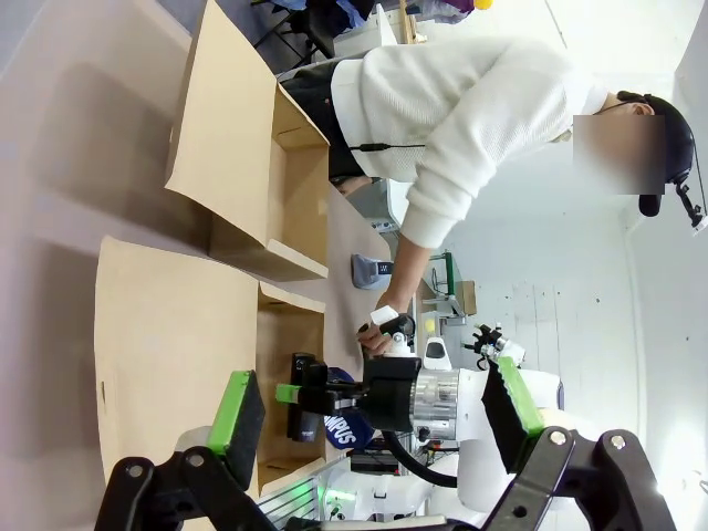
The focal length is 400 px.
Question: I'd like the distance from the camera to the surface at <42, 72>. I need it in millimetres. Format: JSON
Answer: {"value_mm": 250}

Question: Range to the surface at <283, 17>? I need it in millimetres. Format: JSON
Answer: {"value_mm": 2244}

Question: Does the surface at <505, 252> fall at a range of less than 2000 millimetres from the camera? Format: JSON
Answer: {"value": false}

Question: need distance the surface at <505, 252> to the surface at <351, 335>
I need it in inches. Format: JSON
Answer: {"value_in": 125.2}

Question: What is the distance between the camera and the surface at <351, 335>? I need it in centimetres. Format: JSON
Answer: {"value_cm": 92.1}

